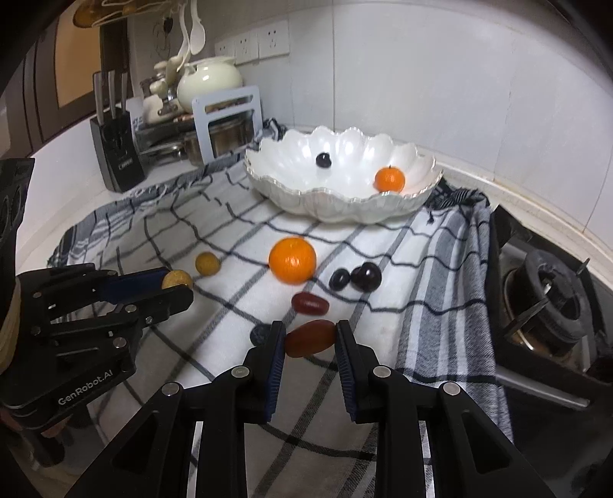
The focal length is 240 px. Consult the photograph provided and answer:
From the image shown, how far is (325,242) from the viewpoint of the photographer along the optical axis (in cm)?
26.6

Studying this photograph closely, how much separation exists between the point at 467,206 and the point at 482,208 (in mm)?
40

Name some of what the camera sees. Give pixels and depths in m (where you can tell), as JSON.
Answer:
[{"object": "stove burner", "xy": [551, 291]}, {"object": "reddish-brown oblong fruit", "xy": [310, 337], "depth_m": 0.113}, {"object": "knife block", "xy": [117, 157]}]

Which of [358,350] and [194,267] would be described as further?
[194,267]

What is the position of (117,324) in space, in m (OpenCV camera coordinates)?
(-0.094, 0.030, 0.083)

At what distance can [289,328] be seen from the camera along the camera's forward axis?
7.51 inches

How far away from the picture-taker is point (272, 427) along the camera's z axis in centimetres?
13.2

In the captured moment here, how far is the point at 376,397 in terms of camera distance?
7.0cm

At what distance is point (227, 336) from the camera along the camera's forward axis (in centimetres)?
18.4

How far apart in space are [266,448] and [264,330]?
9.2 centimetres

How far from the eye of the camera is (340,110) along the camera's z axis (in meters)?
0.41

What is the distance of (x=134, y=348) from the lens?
8.4 centimetres

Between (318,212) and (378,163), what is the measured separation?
0.729 ft

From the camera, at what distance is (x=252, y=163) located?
308 mm

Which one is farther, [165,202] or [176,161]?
[176,161]

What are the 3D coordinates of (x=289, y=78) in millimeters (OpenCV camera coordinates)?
(-47, -413, 406)

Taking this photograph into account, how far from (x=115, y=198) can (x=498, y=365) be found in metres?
0.74

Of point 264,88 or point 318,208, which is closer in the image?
point 318,208
